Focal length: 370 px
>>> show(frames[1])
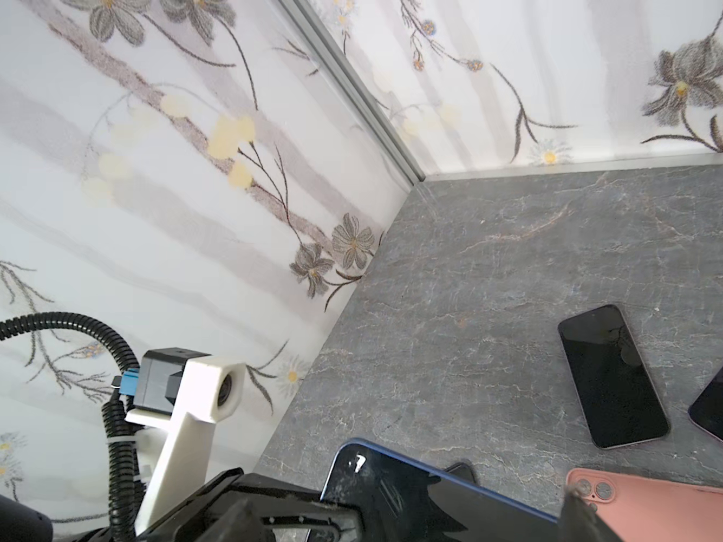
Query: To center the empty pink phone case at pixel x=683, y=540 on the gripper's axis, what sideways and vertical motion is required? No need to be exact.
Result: 234 mm right; 212 mm down
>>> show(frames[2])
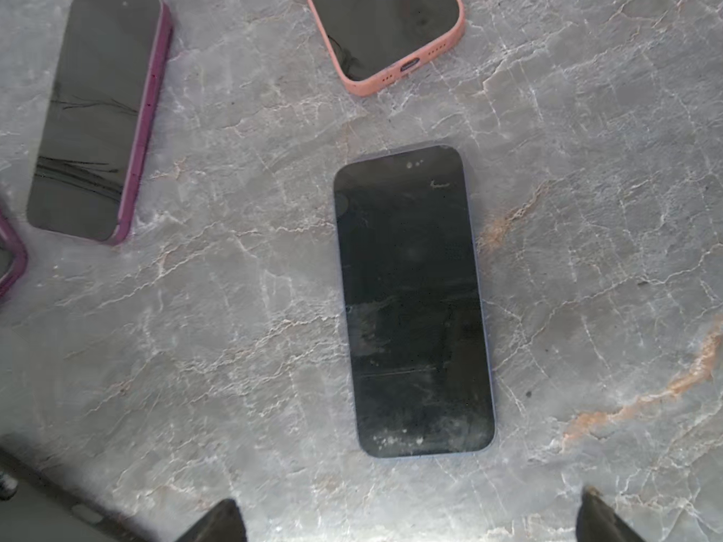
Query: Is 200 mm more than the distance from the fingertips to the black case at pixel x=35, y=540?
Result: nope
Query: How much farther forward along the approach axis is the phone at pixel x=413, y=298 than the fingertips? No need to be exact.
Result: 109 mm
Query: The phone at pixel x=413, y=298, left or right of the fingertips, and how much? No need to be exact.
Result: 6 mm right
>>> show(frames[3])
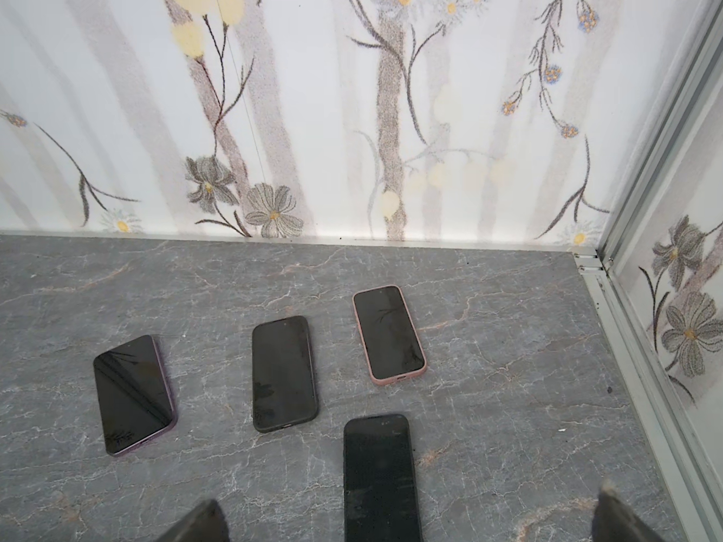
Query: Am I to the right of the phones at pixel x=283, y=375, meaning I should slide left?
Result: yep
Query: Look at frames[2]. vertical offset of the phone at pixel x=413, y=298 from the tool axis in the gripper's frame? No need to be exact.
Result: 9 mm up
